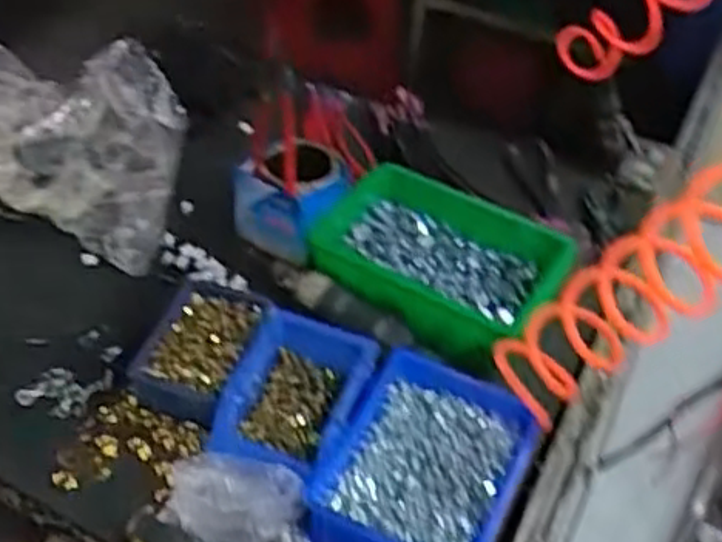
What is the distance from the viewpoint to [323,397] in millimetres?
866

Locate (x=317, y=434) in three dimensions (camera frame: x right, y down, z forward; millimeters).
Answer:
(-40, 148, 826)

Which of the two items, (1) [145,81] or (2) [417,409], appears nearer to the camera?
(2) [417,409]

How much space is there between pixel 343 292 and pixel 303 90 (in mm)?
420

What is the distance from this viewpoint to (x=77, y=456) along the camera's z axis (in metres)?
0.798

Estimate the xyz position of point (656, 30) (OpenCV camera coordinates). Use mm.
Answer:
(374, -305, 1185)

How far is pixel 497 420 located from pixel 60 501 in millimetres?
392

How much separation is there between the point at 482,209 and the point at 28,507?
0.578m

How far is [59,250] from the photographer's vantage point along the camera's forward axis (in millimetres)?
992

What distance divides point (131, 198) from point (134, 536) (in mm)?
407

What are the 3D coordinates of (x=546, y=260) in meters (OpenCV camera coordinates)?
(0.195, -0.011, 0.977)

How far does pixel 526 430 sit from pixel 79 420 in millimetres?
415

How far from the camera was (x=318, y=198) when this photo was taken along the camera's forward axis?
998mm

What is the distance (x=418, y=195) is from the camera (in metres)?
1.071

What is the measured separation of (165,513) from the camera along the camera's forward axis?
2.470ft

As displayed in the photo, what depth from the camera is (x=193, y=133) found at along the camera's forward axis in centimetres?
124.7

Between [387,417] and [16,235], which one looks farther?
[16,235]

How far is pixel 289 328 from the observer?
87.4cm

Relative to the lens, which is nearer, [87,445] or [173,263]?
[87,445]

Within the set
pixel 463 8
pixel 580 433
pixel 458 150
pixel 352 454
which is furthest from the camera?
pixel 463 8

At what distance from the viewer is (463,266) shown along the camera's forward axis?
103.2cm

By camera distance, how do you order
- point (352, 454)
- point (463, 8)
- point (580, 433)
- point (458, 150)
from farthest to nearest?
point (463, 8) > point (458, 150) > point (580, 433) > point (352, 454)

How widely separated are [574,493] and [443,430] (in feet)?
0.449
